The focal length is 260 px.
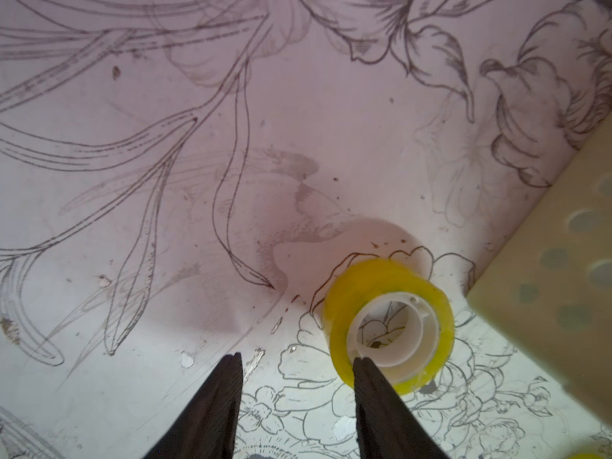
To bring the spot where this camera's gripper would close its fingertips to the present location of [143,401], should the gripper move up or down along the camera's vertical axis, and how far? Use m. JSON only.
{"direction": "down", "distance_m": 0.020}

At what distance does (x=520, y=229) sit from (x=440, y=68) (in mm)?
69

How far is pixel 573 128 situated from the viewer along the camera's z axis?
10.5 cm

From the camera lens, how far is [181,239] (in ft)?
0.32

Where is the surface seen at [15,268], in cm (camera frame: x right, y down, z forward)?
(-10.8, 1.4, 9.2)

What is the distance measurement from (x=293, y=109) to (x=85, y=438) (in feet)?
0.51

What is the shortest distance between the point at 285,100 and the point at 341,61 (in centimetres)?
2.4

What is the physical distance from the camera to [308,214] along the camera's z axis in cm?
10.1

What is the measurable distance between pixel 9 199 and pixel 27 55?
4.6 cm

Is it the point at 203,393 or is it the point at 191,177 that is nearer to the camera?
the point at 203,393

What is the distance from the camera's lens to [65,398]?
105 mm

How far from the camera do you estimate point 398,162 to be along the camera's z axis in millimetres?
101

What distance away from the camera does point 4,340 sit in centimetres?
9.7

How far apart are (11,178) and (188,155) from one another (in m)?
0.06

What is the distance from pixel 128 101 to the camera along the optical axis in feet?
0.28

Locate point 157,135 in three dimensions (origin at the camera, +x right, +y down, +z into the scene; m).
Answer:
(-0.053, -0.031, 0.089)

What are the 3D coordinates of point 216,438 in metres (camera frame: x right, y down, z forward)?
(-0.021, 0.046, 0.060)

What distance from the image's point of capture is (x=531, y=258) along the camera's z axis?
0.317ft

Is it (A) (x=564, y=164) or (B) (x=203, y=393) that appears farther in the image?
(A) (x=564, y=164)

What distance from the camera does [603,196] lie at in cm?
8.7

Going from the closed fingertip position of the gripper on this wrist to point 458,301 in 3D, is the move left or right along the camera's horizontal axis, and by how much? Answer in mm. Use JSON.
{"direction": "right", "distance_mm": 70}

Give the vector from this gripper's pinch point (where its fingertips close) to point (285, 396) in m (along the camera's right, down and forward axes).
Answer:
(-0.007, 0.021, 0.020)

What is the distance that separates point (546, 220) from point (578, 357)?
4.9 cm

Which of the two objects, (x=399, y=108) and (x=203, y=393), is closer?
(x=203, y=393)

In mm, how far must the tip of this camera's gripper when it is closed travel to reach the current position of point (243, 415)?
43
